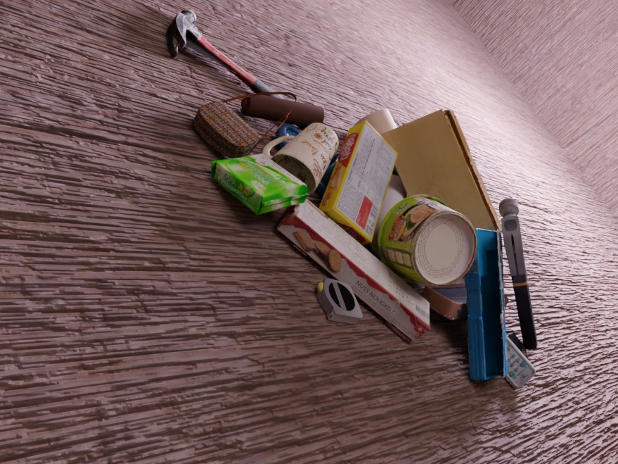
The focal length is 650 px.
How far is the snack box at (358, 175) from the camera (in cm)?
105.8
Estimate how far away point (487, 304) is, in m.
1.038
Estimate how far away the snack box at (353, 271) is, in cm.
96.8
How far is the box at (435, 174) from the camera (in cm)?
118.8
